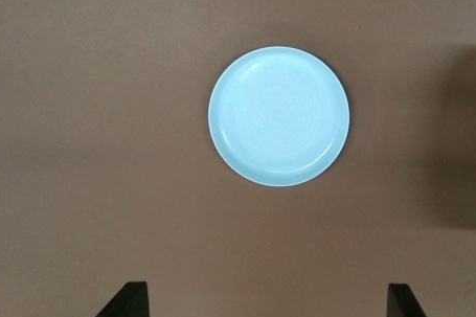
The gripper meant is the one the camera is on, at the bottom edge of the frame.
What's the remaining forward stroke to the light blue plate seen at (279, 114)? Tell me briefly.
Close to 39.0 centimeters.
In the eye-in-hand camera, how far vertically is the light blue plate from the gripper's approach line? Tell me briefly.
The light blue plate is 8.0 centimeters up.
